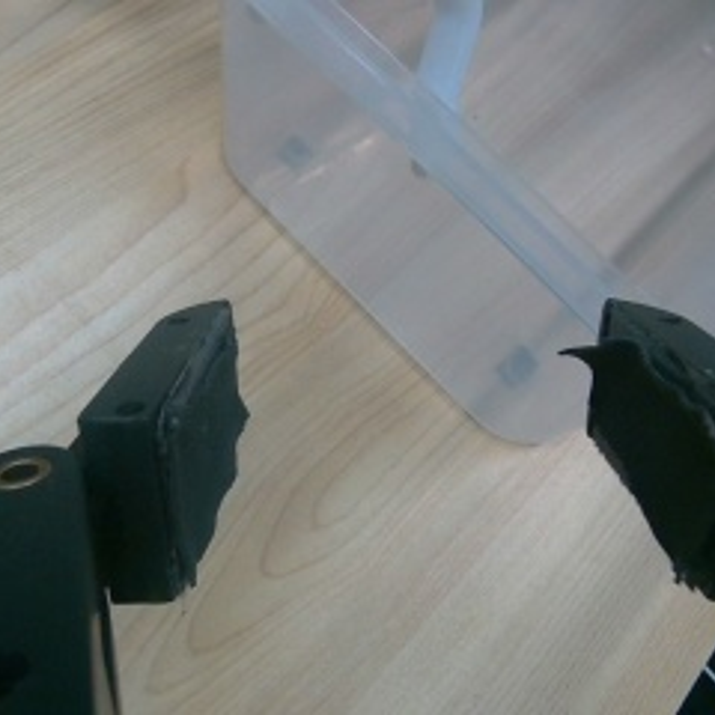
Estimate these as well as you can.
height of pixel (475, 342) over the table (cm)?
1.5

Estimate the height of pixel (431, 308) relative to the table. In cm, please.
1.8

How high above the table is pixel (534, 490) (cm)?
0.0

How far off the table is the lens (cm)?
21.2

